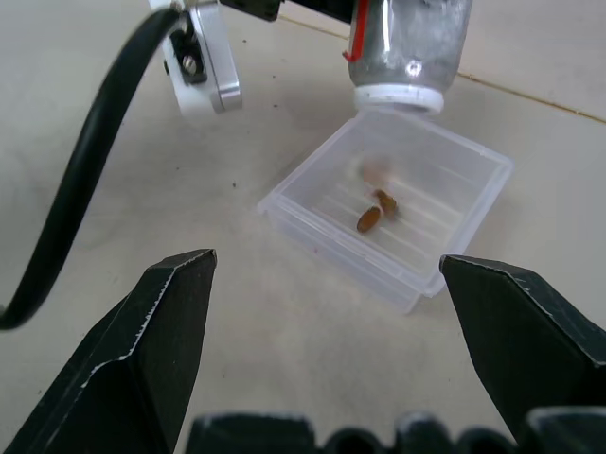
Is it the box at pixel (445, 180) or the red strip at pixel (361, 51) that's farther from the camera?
The box is the farther one.
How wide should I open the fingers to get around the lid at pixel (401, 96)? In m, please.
About 0.012 m.
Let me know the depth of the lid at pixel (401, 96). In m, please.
Looks like 0.165 m.
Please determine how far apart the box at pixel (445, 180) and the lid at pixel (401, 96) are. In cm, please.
Close to 9.2 cm.
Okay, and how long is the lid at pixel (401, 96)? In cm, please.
Roughly 4.1 cm.
